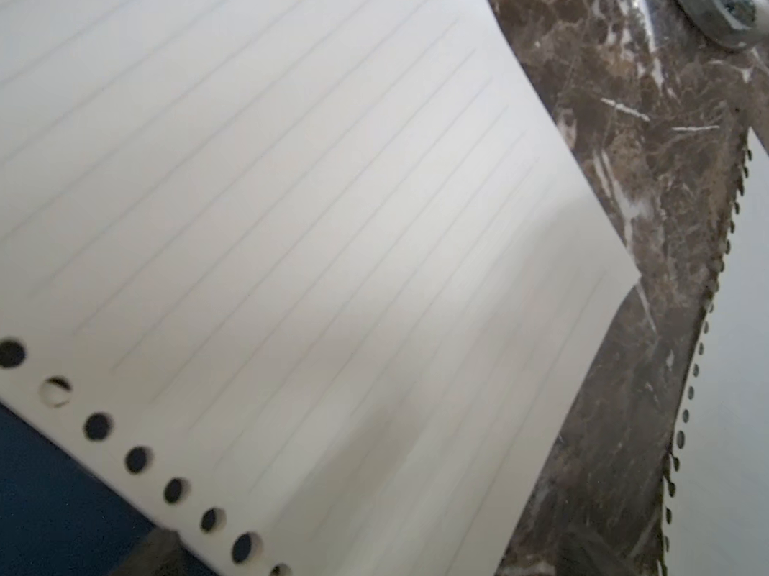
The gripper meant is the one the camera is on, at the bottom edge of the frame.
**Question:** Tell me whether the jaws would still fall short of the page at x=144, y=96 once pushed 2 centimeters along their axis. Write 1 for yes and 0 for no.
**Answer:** 1

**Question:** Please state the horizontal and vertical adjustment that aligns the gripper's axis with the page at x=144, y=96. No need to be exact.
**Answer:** 5 centimeters to the left, then 7 centimeters up.

